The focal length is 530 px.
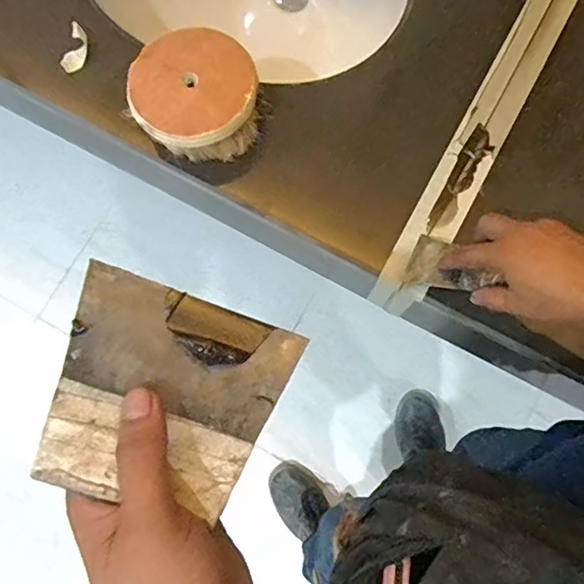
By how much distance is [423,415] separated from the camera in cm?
127.0

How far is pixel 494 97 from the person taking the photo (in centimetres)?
60.3

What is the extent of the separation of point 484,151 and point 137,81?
0.382 meters

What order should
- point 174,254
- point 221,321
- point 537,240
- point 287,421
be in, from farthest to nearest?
point 174,254
point 287,421
point 537,240
point 221,321

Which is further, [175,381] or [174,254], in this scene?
[174,254]

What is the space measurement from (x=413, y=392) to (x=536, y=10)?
3.063 ft

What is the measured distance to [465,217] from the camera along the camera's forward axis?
0.585m

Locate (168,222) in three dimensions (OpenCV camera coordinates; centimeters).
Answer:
(-34.7, -19.5, 150.2)

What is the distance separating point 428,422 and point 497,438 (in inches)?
18.02

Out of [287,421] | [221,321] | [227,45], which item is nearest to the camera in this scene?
[221,321]

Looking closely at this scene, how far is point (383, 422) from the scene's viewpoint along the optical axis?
1338mm

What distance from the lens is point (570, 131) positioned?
625mm

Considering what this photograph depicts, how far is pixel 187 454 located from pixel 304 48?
0.770m

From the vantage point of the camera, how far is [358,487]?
130.8 centimetres

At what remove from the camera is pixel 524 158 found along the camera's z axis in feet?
2.022

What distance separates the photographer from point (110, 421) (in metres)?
0.243

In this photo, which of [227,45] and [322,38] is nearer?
[227,45]

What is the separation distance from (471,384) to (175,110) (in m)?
1.060

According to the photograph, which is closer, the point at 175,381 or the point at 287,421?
the point at 175,381

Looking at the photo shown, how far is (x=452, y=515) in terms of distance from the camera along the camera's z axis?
269 mm

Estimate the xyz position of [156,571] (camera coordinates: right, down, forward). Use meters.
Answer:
(-0.053, 0.110, 0.211)

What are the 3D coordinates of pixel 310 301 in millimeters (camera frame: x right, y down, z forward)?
(49, 25, 1390)

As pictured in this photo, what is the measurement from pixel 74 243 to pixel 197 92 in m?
1.075
